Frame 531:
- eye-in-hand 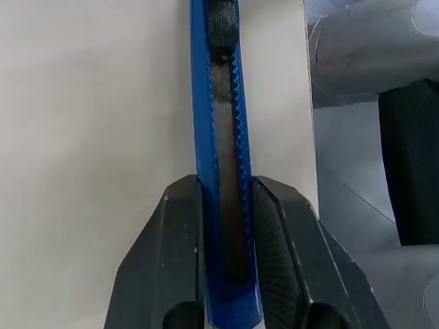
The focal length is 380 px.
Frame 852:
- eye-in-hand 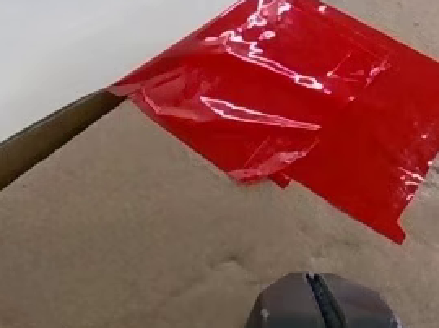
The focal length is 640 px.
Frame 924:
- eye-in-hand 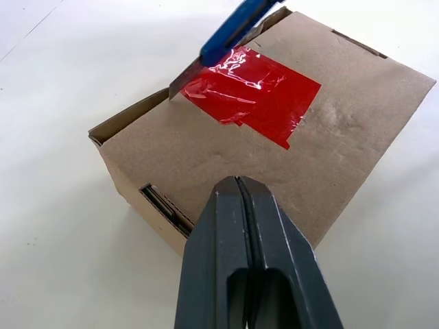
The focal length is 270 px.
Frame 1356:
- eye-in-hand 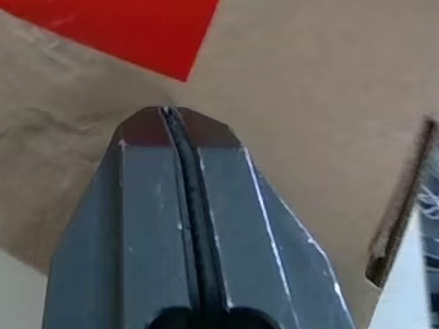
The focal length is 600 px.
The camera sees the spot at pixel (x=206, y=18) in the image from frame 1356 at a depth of 4.3in.
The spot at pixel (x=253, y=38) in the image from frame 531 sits 5.1in from the camera.
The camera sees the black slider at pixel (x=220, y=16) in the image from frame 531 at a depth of 4.1in.
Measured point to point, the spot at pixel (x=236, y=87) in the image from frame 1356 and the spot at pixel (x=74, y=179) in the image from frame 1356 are 1.4in apart.
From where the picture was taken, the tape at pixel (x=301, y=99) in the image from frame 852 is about 5.0in away.
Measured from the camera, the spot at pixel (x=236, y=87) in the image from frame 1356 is 4.4in away.
